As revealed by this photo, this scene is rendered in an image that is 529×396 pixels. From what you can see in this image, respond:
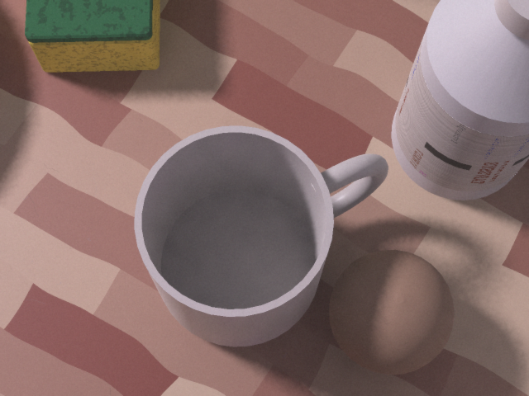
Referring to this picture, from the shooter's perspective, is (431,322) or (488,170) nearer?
(431,322)

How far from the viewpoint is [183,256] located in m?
0.445

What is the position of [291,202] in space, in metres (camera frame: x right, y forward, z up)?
(0.013, 0.442, -0.002)

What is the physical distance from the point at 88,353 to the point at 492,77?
228mm

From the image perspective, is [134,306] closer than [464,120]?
No

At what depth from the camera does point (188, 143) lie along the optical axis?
1.246ft

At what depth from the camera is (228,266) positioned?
17.47 inches

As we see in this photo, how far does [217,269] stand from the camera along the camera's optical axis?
0.443m

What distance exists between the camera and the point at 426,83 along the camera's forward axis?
1.253 ft

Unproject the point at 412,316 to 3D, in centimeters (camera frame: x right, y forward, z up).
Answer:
(6.3, 38.5, -5.1)

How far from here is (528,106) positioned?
0.356 metres

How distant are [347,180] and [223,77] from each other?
12.2cm

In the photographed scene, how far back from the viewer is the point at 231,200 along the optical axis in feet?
1.489

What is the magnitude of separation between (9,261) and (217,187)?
0.110 meters

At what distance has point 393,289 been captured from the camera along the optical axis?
38.7 cm

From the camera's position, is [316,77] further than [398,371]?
Yes

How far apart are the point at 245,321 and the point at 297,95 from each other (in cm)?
15.2
